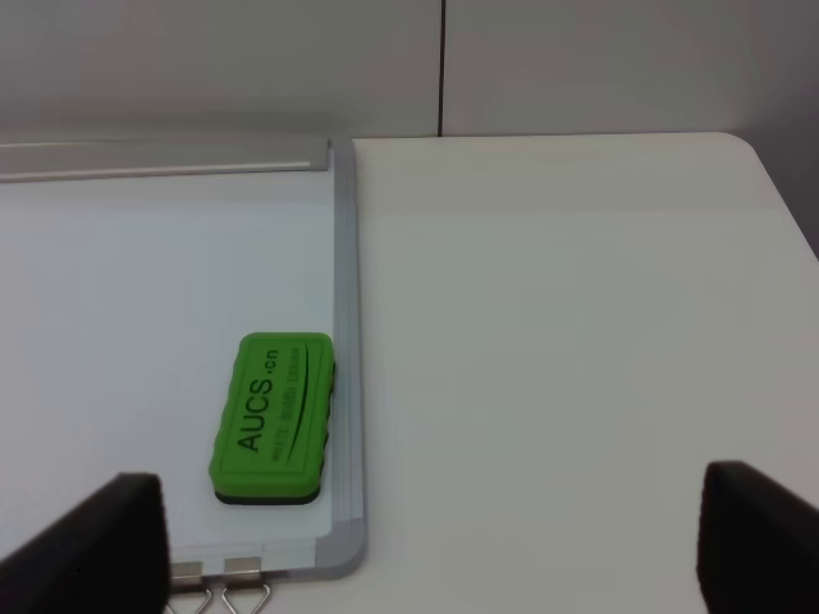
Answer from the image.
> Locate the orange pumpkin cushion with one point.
I can't find the orange pumpkin cushion in this picture.
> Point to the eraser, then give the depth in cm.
(x=274, y=415), 44.3 cm
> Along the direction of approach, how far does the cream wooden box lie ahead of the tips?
The camera can't see the cream wooden box from here.
